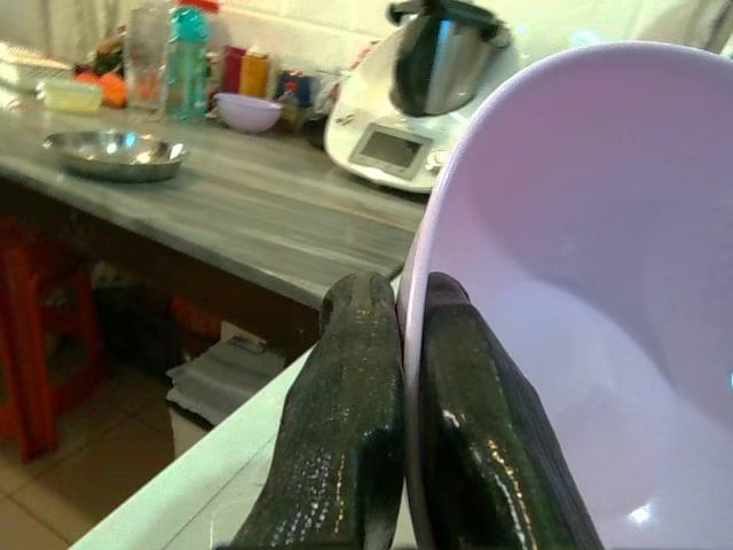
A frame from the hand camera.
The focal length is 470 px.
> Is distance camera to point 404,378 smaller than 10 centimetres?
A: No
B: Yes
B
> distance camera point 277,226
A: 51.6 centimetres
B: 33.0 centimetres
A
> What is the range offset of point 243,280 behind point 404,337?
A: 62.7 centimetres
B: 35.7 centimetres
B
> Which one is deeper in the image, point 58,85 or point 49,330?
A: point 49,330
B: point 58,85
A
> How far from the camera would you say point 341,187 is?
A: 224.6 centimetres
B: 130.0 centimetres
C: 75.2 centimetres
C
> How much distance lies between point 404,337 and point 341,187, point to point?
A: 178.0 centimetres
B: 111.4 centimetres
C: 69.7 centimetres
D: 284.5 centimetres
C
